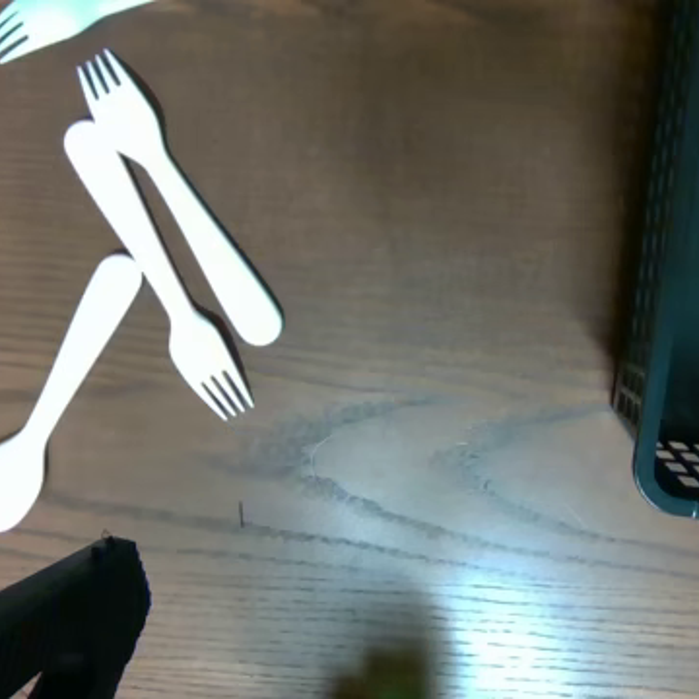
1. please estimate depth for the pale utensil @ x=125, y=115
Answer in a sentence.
From the lens, the pale utensil @ x=125, y=115 is about 0.303 meters away.
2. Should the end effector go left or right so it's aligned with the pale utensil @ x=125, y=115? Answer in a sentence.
Aligning the TCP with the pale utensil @ x=125, y=115 requires a shift to the left.
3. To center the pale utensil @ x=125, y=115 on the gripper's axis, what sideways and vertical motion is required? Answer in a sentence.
Aligning the claw with the pale utensil @ x=125, y=115 in gripper coordinates takes 0.148 meters left and 0.041 meters up.
